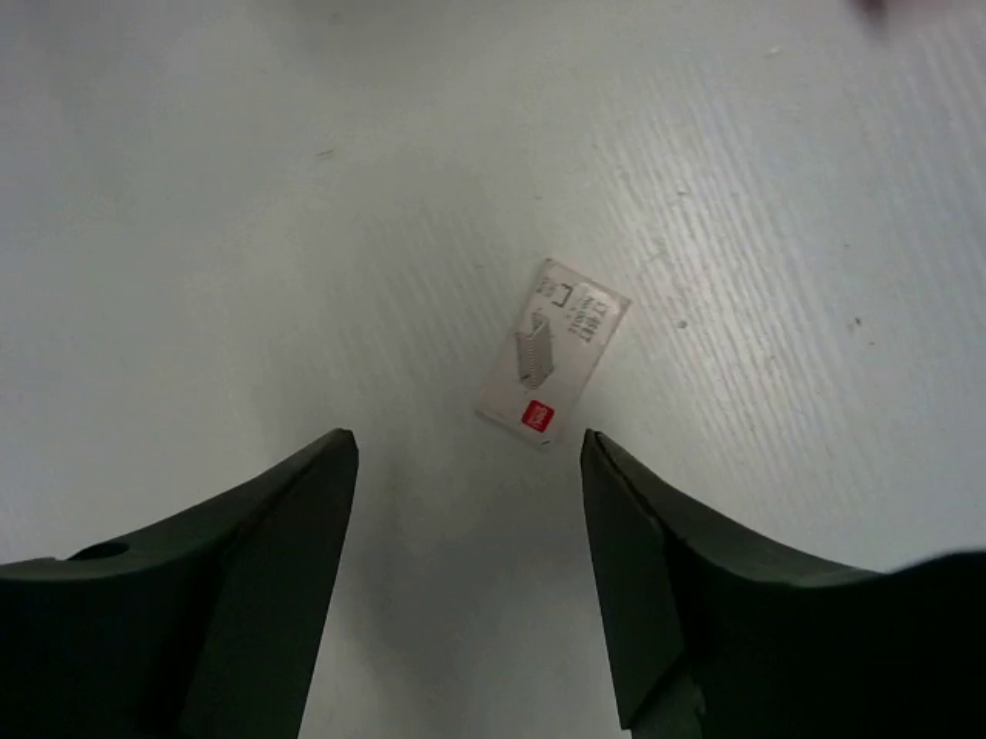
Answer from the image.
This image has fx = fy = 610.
- How much farther forward along the gripper's pointing direction is the white eraser at x=552, y=362 than the fingertips? (in cm) Just the number.
= 4
- Horizontal alignment with the white eraser at x=552, y=362 requires moving which way, left or right?
= right
